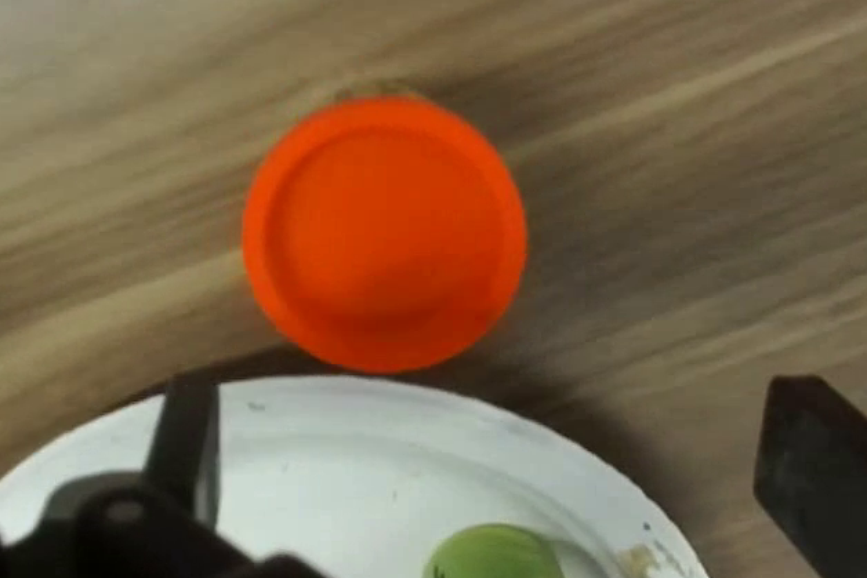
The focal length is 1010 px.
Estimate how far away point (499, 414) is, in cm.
22.9
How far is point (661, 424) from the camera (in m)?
0.252
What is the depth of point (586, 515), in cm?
23.9
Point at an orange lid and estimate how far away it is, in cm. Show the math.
Location: (387, 214)
Endpoints: (243, 234), (525, 234)
Apparent size = 525 − 243 = 282 px
Physical size ≈ 5.0 cm
Depth = focal length × physical size / apparent size = 1010 × 5.0 / 282 = 17.9 cm
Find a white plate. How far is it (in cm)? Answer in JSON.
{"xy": [369, 462], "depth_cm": 25.7}
